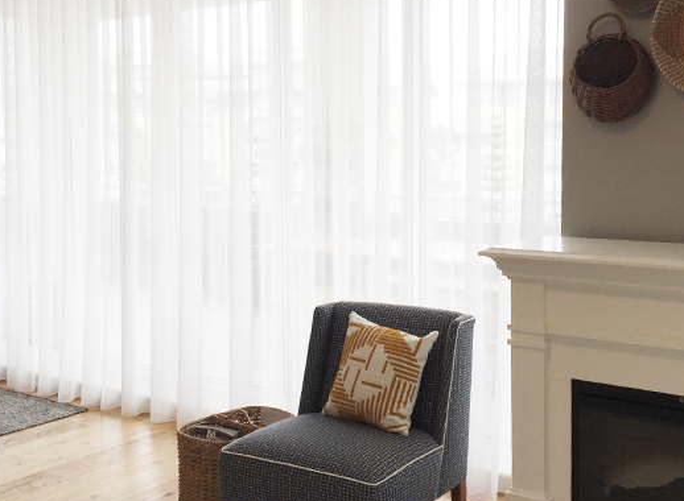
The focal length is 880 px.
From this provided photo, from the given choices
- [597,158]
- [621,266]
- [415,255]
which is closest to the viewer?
[621,266]

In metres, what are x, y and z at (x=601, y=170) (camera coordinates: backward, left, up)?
(-2.97, -0.88, 0.27)

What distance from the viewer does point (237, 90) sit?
4173mm

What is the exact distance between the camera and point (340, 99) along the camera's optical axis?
3.82m

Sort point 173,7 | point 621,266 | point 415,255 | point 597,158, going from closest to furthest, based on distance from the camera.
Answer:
point 621,266
point 597,158
point 415,255
point 173,7

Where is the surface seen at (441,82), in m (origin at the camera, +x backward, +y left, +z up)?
(-3.53, -0.40, 0.68)

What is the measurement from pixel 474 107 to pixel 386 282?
84cm

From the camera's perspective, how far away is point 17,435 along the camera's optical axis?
4.44m

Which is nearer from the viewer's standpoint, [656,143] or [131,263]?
[656,143]

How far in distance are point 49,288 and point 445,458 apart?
2.93 meters

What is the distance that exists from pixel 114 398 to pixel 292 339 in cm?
134

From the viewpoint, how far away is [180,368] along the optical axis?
4.43 m

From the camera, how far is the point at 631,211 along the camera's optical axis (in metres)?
2.91

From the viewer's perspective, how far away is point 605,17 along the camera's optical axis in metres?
2.91

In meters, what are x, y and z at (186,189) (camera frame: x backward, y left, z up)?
(-4.40, 0.77, 0.30)

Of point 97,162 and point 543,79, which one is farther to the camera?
point 97,162

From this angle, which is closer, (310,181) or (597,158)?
(597,158)

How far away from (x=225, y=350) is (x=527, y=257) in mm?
2168

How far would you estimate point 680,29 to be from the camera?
2.72 meters

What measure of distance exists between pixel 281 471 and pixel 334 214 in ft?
4.48

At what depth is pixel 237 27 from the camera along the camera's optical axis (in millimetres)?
4142

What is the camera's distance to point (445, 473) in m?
3.10

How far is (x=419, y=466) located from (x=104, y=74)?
289 cm
